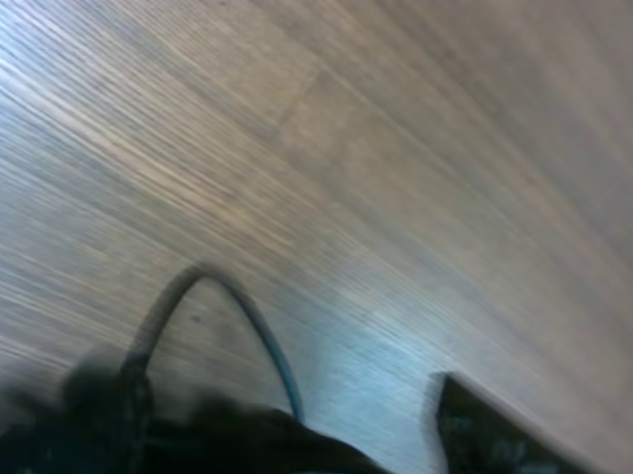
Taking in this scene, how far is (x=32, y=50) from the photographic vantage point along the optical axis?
0.165 meters

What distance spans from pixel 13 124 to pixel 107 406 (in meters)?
0.143

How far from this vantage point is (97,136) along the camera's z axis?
179 mm

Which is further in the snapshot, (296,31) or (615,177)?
(615,177)

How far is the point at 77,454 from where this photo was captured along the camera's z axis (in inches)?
2.74

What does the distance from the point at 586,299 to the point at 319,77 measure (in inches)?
10.52

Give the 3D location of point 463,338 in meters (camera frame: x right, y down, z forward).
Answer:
(0.095, 0.067, 0.286)

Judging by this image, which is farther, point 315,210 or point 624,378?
point 624,378

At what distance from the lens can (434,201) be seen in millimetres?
262

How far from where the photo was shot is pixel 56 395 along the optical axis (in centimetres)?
18.3

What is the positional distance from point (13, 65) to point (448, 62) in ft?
0.721

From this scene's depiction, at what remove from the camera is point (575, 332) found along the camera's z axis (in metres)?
0.335

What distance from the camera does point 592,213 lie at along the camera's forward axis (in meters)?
0.326

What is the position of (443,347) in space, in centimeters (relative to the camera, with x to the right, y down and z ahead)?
(8.1, 7.1, 27.9)

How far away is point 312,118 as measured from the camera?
221 mm

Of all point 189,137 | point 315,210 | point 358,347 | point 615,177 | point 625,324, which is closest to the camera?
point 189,137

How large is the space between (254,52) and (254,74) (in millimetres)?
10

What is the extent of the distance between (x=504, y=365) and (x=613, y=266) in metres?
0.127

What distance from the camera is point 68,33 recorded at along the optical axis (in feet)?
0.556

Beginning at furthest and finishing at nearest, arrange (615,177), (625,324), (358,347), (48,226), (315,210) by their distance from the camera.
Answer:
(625,324) > (615,177) > (358,347) > (315,210) > (48,226)

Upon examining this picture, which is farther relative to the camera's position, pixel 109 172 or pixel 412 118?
pixel 412 118

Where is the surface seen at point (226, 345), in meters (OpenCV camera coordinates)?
(-0.046, 0.055, 0.216)

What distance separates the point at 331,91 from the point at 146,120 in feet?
0.309
